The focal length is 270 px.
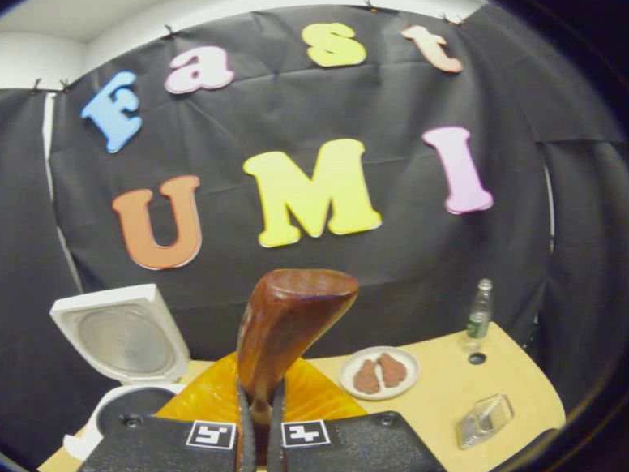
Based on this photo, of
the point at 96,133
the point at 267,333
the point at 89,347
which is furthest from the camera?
the point at 96,133

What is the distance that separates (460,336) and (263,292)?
2.607 ft

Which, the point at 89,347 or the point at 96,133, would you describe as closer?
the point at 89,347

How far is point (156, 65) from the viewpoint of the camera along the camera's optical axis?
0.628 meters

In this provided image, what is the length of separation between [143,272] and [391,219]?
79.3 cm

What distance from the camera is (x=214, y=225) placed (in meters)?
0.714

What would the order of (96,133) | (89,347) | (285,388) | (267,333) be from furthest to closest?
1. (96,133)
2. (89,347)
3. (285,388)
4. (267,333)

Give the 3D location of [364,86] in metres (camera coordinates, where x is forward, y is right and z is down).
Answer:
(0.714, 0.195, -0.550)

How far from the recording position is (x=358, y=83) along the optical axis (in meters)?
0.712

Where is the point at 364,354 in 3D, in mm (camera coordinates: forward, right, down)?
(631, 151, 353)

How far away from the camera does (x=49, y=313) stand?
496 mm

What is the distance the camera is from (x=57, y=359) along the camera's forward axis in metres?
0.468

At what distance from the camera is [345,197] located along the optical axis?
74.1cm

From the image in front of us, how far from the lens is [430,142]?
72.3cm

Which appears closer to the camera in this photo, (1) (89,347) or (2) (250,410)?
(2) (250,410)

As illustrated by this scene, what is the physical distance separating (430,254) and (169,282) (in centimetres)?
81.5

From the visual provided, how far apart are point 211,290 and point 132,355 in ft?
1.335

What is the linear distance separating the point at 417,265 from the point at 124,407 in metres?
0.836

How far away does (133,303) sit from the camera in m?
0.293

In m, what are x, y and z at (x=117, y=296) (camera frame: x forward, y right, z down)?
(0.289, -0.283, 0.099)

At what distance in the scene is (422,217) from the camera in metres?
0.740

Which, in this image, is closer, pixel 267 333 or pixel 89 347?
pixel 267 333

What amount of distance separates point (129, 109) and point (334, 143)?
0.716 meters
